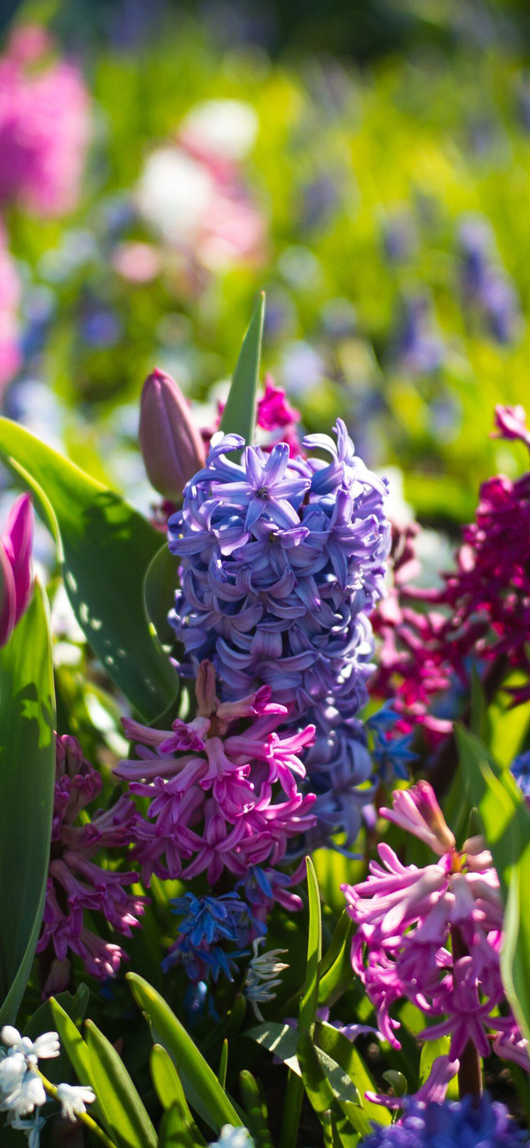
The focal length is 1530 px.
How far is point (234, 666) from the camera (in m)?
0.49
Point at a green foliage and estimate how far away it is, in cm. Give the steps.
Pixel: (183, 1052)
Edges: (130, 972), (233, 1124)
Apparent size = sqrt((233 - 130)**2 + (1124 - 972)**2) = 184 px
Actual size ~ 5.4 cm
Depth = focal length * actual size / apparent size = 1530 * 5.4 / 184 = 44.9 cm
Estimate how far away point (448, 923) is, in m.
0.45
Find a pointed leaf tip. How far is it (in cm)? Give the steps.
Pixel: (246, 380)
Edges: (233, 456), (260, 291)
Apparent size = sqrt((260 - 233)**2 + (456 - 291)**2) = 167 px
Actual size ~ 6.0 cm
Depth = focal length * actual size / apparent size = 1530 * 6.0 / 167 = 55.0 cm
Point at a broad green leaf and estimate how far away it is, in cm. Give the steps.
Pixel: (312, 952)
Edges: (307, 1030), (310, 857)
Apparent size = sqrt((310 - 307)**2 + (1030 - 857)**2) = 173 px
Actual size ~ 5.3 cm
Depth = focal length * actual size / apparent size = 1530 * 5.3 / 173 = 46.9 cm
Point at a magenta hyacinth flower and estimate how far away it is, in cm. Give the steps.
Pixel: (85, 873)
Edges: (74, 737), (90, 973)
Apparent size = sqrt((90 - 74)**2 + (973 - 737)**2) = 237 px
Actual size ~ 7.7 cm
Depth = focal length * actual size / apparent size = 1530 * 7.7 / 237 = 49.7 cm
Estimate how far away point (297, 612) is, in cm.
47.9
